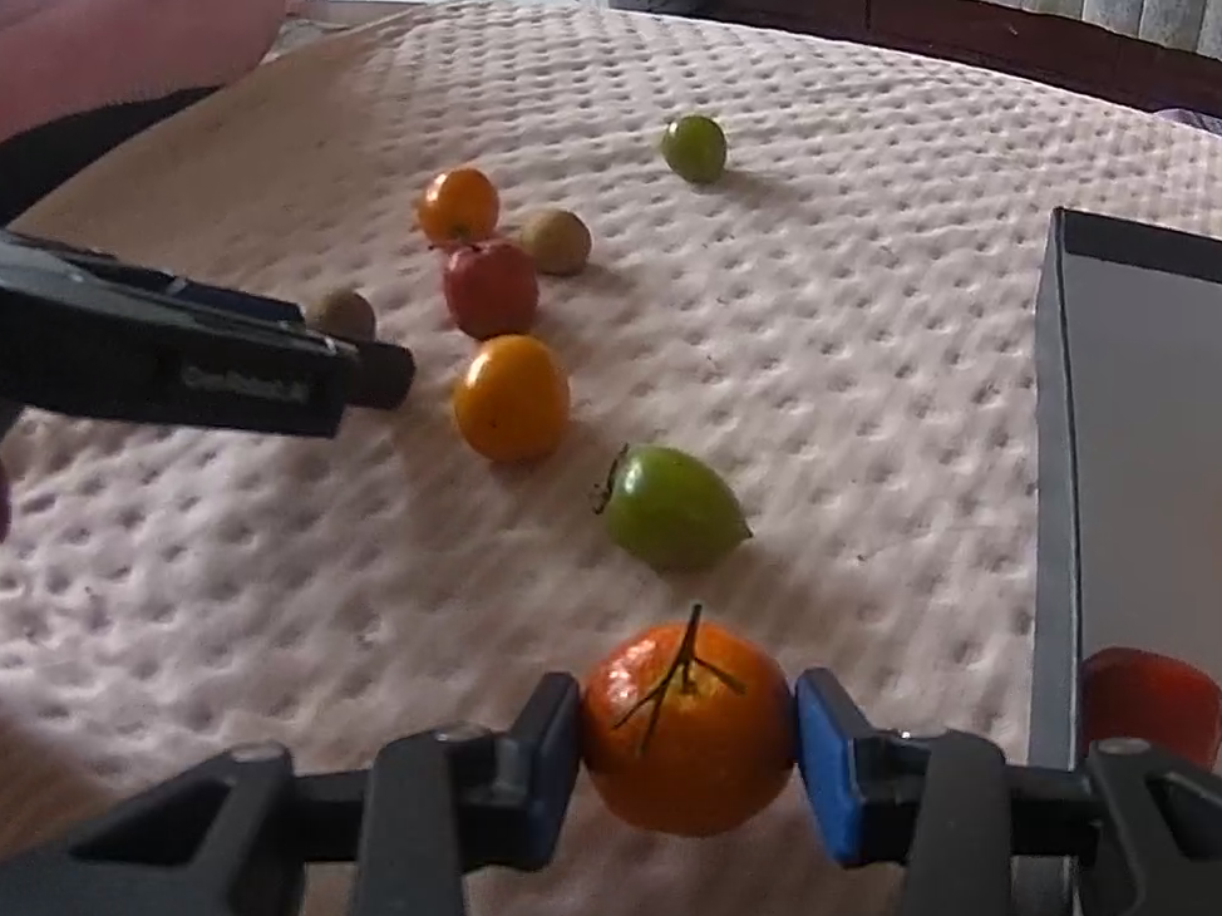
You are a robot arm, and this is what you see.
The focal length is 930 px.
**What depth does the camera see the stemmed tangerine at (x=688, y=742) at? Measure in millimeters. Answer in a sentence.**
The stemmed tangerine at (x=688, y=742) lies at roughly 125 millimeters from the camera.

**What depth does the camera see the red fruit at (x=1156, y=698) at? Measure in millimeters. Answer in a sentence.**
The red fruit at (x=1156, y=698) lies at roughly 153 millimeters from the camera.

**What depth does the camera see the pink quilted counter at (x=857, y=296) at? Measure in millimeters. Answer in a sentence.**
The pink quilted counter at (x=857, y=296) lies at roughly 310 millimeters from the camera.

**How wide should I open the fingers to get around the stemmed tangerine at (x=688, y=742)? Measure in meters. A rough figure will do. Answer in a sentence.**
To grasp the stemmed tangerine at (x=688, y=742), the gripper must open about 0.03 meters.

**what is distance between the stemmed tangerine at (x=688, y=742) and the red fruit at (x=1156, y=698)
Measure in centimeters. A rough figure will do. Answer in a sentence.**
The 3D distance between the stemmed tangerine at (x=688, y=742) and the red fruit at (x=1156, y=698) comes to 9 centimeters.

